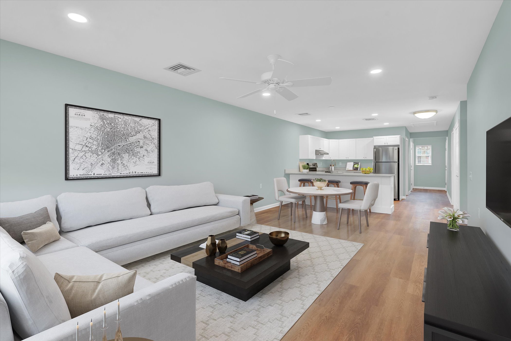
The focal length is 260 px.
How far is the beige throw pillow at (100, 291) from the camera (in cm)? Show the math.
Edge pixels: (54, 279), (136, 276)
Actual size ~ 39.2 cm
Size in pixels = sqrt((136 - 54)**2 + (279 - 276)**2) = 82 px
Distance from the camera = focal length * actual size / size in pixels = 260 * 39.2 / 82 = 124.3 cm
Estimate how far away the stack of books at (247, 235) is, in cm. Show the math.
Edge pixels: (236, 233), (258, 237)
Actual size ~ 27.1 cm
Size in pixels = sqrt((258 - 236)**2 + (237 - 233)**2) = 22 px
Distance from the camera = focal length * actual size / size in pixels = 260 * 27.1 / 22 = 320.3 cm
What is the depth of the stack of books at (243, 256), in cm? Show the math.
Edge pixels: (229, 262), (254, 249)
Actual size ~ 24.7 cm
Size in pixels = sqrt((254 - 229)**2 + (262 - 249)**2) = 28 px
Distance from the camera = focal length * actual size / size in pixels = 260 * 24.7 / 28 = 229.4 cm
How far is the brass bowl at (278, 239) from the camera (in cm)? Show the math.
Edge pixels: (268, 237), (289, 237)
Actual size ~ 21.2 cm
Size in pixels = 289 - 268 = 21 px
Distance from the camera = focal length * actual size / size in pixels = 260 * 21.2 / 21 = 262.5 cm
